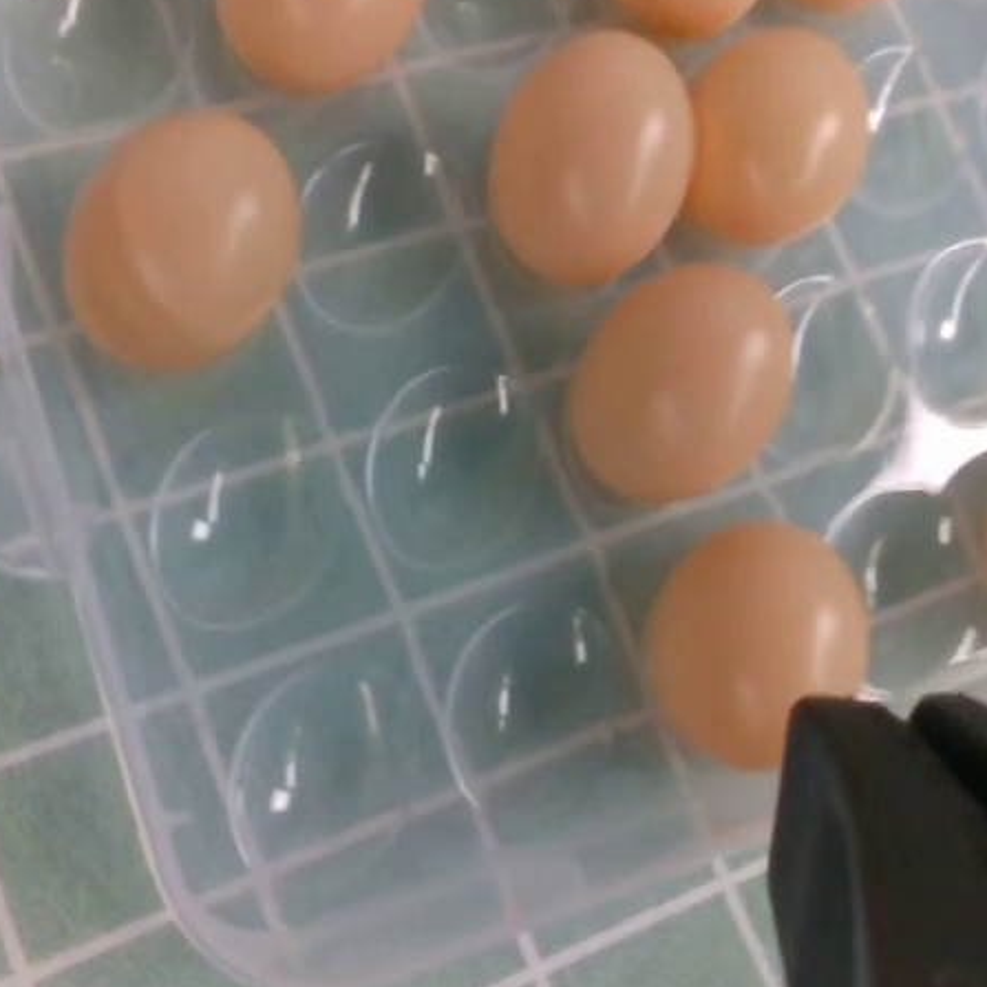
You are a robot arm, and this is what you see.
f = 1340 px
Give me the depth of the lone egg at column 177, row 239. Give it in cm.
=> 26.2 centimeters
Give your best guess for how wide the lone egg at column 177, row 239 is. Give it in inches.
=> 1.7 inches
